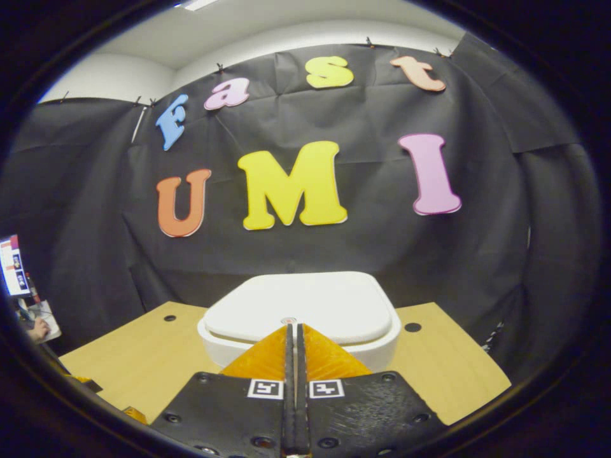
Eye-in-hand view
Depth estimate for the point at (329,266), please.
0.639 m
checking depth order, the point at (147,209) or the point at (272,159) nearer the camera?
the point at (272,159)
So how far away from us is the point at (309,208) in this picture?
0.640 m
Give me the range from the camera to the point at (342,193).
0.616 m
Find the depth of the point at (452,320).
0.448 m
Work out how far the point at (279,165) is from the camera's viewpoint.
0.645 m
